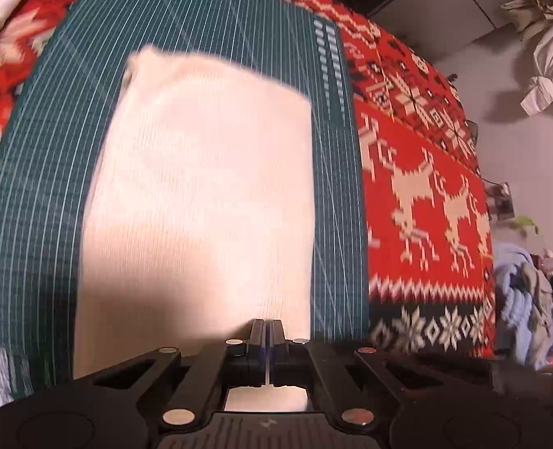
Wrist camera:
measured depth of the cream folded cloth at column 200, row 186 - 6.1 inches
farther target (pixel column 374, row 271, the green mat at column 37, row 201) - Pixel column 374, row 271
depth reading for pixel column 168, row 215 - 5.7 inches
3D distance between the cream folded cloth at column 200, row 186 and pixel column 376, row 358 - 4.7 inches
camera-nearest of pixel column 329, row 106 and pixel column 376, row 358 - Pixel column 376, row 358
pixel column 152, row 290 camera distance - 5.2 inches
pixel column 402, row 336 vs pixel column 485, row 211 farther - Pixel column 485, row 211
